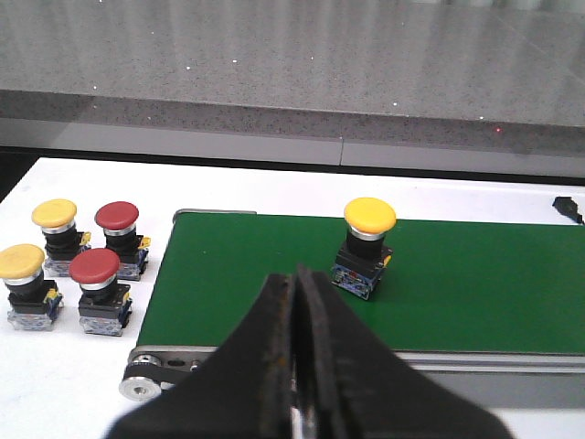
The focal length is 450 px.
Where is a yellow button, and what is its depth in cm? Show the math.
Pixel: (370, 215)
Edges: (345, 215), (395, 215)
Size in the image = 395 - 345 = 50 px
Actual size ~ 3.7 cm
Depth = focal length * actual size / size in the image = 450 * 3.7 / 50 = 33.3 cm
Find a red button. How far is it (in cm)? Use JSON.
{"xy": [94, 265], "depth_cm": 36.2}
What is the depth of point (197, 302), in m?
0.347
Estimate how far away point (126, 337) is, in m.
0.399
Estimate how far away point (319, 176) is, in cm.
61.9
